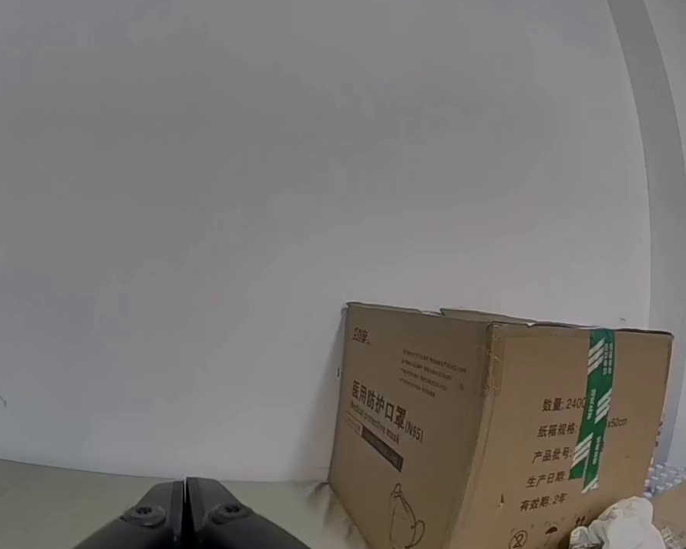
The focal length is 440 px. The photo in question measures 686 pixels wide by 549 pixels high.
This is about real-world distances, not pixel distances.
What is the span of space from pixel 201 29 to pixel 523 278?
1236 mm

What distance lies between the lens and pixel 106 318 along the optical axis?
97.7cm

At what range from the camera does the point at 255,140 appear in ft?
3.679

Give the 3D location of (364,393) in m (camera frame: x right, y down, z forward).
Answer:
(0.058, 0.276, 1.024)

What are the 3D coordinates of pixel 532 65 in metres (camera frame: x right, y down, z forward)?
(0.758, -0.752, 1.482)

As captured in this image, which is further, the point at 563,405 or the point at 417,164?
the point at 417,164

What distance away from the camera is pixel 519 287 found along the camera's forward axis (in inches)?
55.26

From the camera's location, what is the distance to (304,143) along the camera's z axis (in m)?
1.167

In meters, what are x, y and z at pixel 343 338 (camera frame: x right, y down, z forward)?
(0.004, 0.170, 1.192)

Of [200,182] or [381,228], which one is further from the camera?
[381,228]

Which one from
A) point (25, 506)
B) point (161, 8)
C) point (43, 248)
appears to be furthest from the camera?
point (161, 8)

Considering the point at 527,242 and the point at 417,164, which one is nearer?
the point at 417,164

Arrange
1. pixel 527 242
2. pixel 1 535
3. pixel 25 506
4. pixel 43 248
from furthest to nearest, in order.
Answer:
pixel 527 242, pixel 43 248, pixel 25 506, pixel 1 535

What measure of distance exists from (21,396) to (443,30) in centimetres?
171.4

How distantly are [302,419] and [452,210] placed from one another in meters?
0.741

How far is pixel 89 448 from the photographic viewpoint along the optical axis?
37.25 inches

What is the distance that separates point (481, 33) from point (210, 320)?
4.383 ft

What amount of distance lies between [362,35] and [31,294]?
1220 millimetres

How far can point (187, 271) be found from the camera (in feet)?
3.450

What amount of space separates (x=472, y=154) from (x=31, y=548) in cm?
152.3

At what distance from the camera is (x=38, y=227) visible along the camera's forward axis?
919 millimetres

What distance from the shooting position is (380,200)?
123.6 cm

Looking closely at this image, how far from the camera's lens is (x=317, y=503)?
39.42 inches
